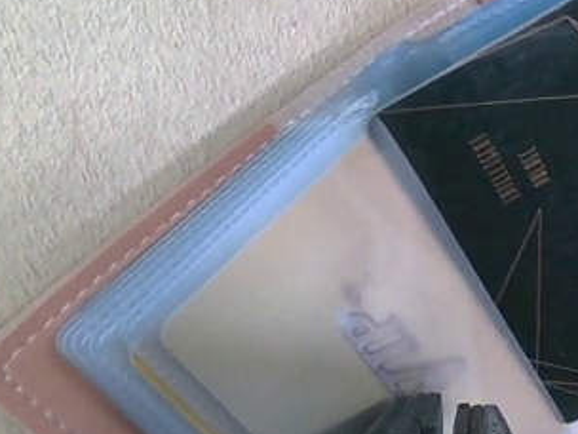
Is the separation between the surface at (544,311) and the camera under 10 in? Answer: yep
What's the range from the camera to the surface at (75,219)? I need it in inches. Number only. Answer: 5.2
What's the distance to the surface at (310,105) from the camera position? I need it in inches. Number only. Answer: 5.7
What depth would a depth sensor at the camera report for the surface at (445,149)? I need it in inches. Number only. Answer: 5.4
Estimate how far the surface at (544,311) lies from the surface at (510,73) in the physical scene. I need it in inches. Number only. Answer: 1.9
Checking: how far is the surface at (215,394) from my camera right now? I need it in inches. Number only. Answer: 5.5
